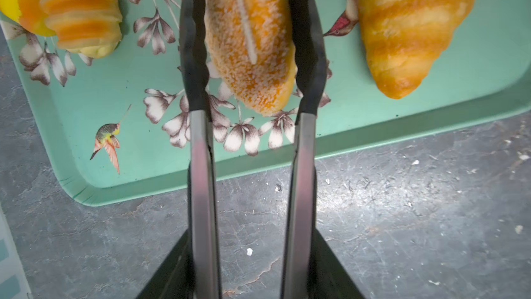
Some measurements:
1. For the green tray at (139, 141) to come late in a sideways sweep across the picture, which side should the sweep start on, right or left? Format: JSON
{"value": "right"}
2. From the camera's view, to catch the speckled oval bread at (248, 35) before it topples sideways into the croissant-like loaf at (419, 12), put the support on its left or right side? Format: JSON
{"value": "right"}
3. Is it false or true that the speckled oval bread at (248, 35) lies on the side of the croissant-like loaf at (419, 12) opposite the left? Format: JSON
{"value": "false"}
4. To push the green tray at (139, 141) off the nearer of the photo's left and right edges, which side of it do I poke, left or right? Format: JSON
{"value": "right"}
